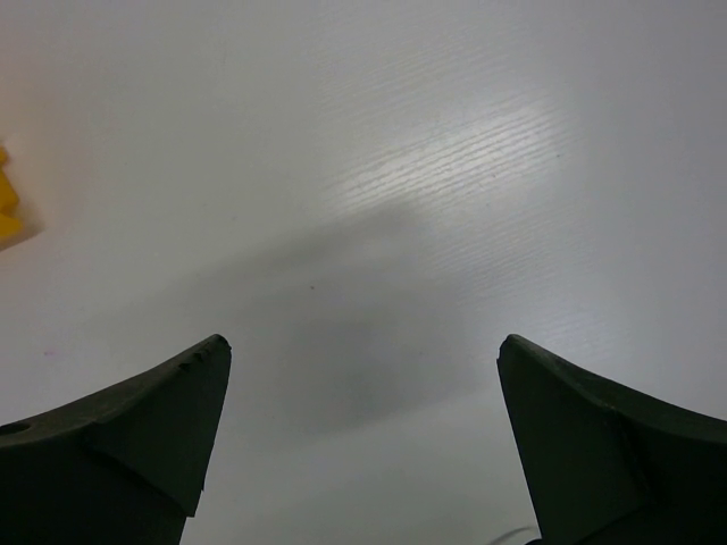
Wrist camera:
Question: Give me the range from the camera to the yellow bin at (6, 209).
(A) 135 millimetres
(B) 288 millimetres
Answer: (B) 288 millimetres

Question: I want to know how far the spot at (411, 30) is from the camera.
(A) 1308 millimetres
(B) 271 millimetres
(C) 2871 millimetres
(D) 596 millimetres
Answer: (B) 271 millimetres

Question: Please tell me the depth of the spot at (379, 497) as seen from the camera.
(A) 315 millimetres
(B) 149 millimetres
Answer: (A) 315 millimetres

Question: the depth at the spot at (541, 463)?
(A) 357 millimetres
(B) 113 millimetres
(C) 201 millimetres
Answer: (B) 113 millimetres

Question: What's the distance from my viewpoint to the spot at (679, 475)?
(A) 43 millimetres
(B) 63 millimetres
(C) 92 millimetres
Answer: (B) 63 millimetres

Question: Compute the norm of the vector from the spot at (185, 232) to the yellow bin at (6, 209).
(A) 170 millimetres
(B) 116 millimetres
(C) 79 millimetres
Answer: (B) 116 millimetres

